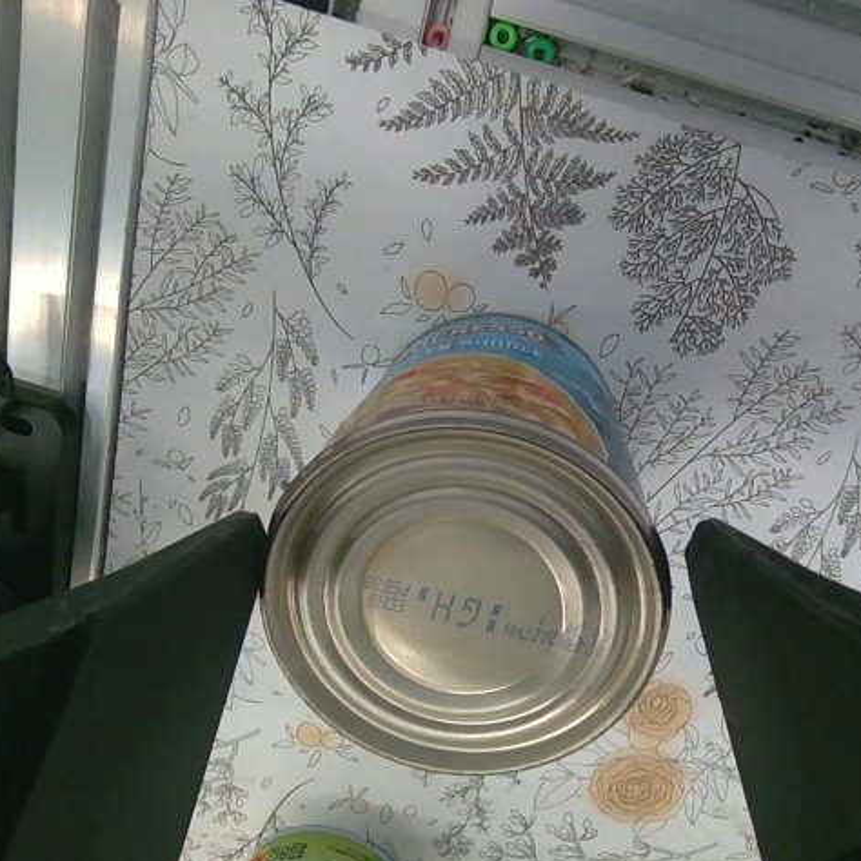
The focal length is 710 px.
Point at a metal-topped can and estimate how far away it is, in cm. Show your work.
Location: (467, 591)
Edge pixels: (335, 437), (640, 689)
Size in the image = sqrt((640 - 335)**2 + (689 - 437)**2) = 396 px
True size ~ 8.0 cm
Depth = focal length * true size / size in the image = 710 * 8.0 / 396 = 14.3 cm
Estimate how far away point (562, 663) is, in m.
0.145
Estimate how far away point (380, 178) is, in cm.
22.0
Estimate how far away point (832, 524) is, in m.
0.248
